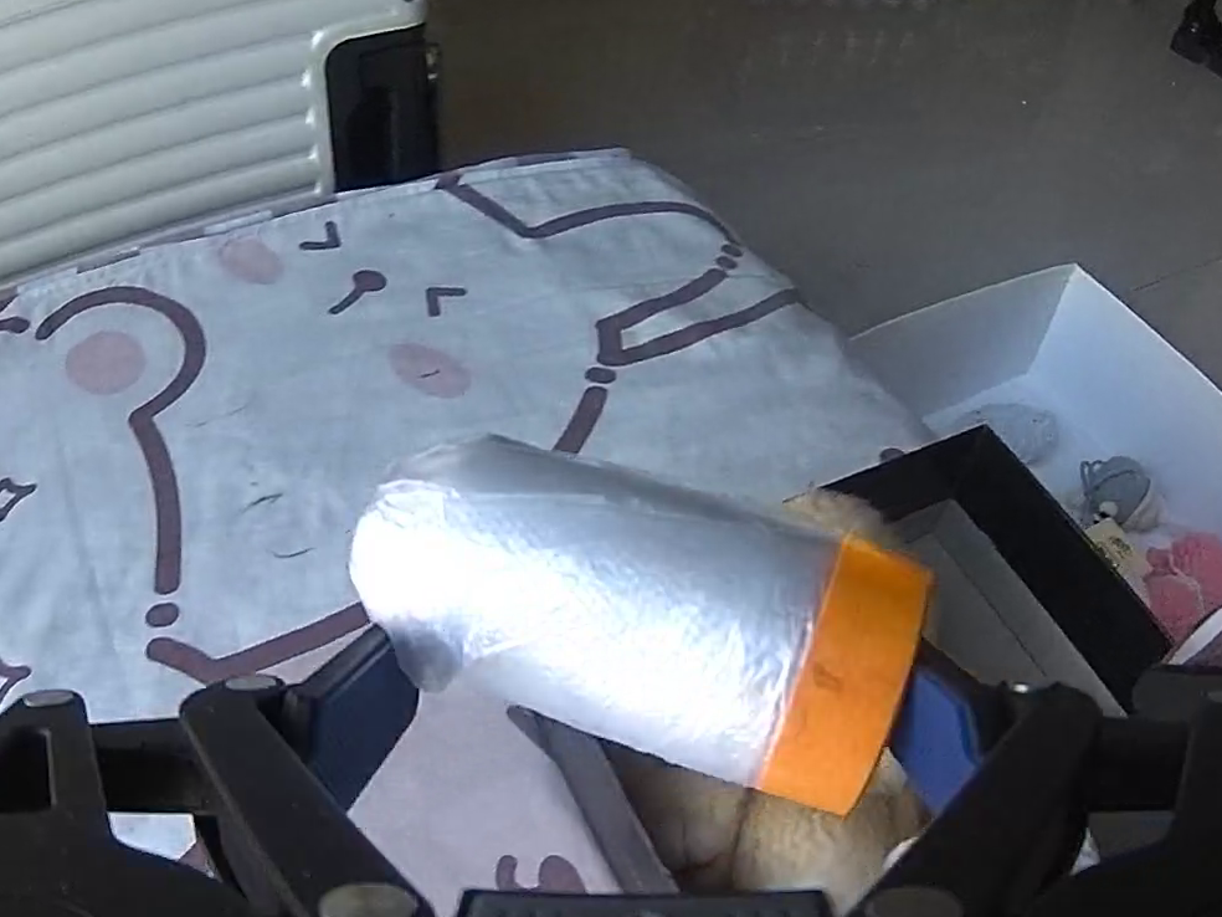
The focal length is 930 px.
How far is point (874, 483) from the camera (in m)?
0.342
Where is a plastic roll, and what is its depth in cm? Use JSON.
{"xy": [645, 610], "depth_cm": 12.5}
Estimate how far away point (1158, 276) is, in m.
0.898
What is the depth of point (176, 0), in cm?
40.6
